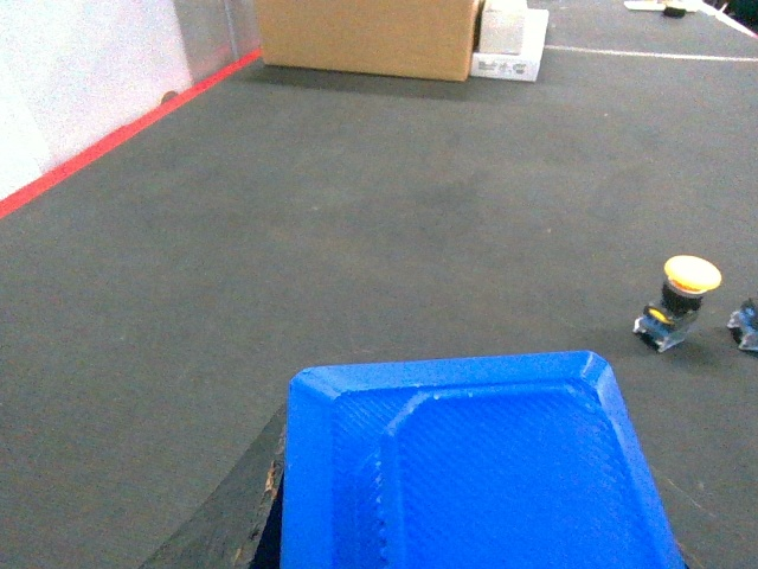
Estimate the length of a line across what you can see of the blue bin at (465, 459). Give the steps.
True span ≈ 4.9 cm
Edge pixels: (284, 459), (646, 459)
Span in the image = 646 − 284 = 362 px
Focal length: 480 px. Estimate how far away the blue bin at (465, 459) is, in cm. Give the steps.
Distance from the camera = focal length × true span ÷ span in the image = 480 × 4.9 ÷ 362 = 6.5 cm
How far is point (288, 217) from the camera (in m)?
0.582
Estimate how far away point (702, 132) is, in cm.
81.1
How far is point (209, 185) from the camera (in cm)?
64.5
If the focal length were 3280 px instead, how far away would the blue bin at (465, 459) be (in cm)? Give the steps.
Distance from the camera = focal length × true span ÷ span in the image = 3280 × 4.9 ÷ 362 = 44.4 cm
